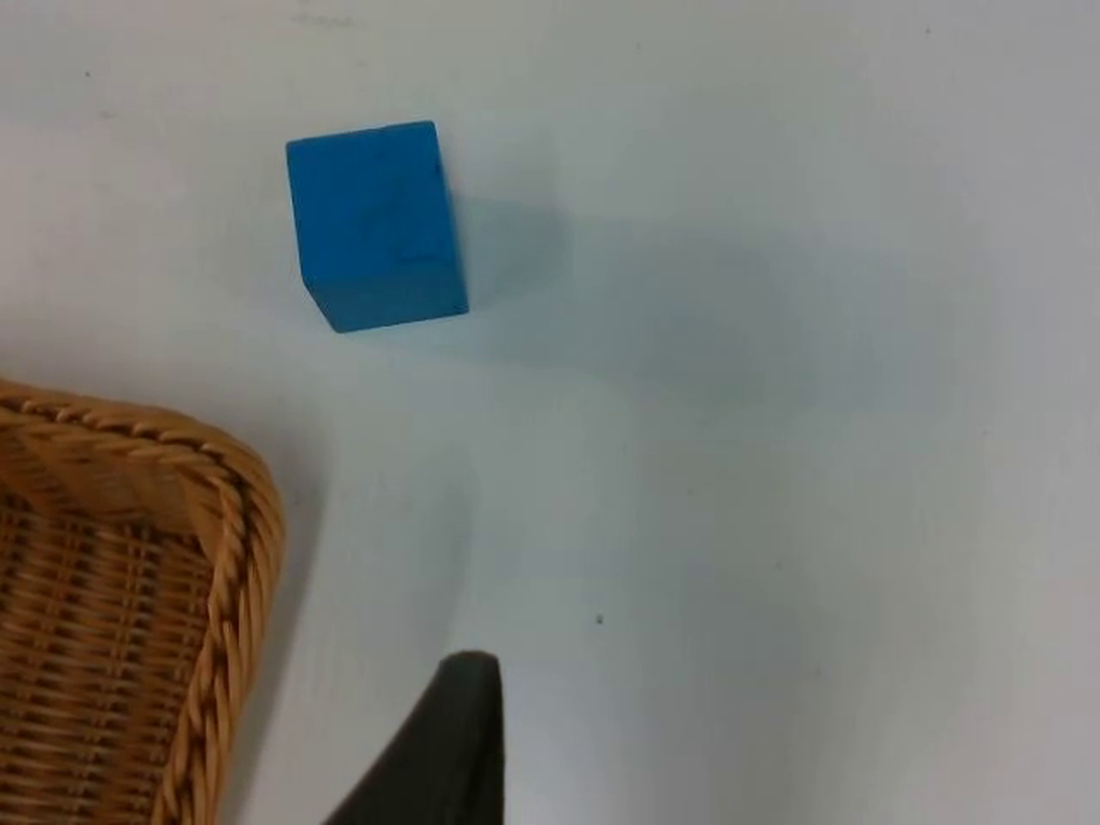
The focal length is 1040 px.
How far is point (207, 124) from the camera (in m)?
0.403
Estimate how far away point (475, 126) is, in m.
0.400
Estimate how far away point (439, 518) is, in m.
0.362
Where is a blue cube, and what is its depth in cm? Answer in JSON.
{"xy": [375, 222], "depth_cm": 33.8}
